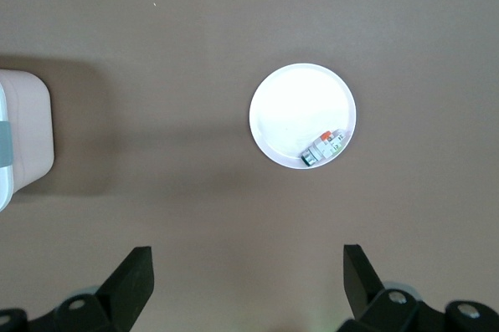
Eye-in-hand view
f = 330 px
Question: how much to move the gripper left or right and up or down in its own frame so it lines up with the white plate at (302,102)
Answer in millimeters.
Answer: Move 73 mm to the right and 67 mm up.

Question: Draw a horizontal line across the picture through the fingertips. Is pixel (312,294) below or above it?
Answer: In the picture, pixel (312,294) is below the fingertips.

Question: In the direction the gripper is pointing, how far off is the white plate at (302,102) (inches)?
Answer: 16.5 in from the fingertips.

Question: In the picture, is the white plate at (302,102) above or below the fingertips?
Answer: In the picture, the white plate at (302,102) is above the fingertips.

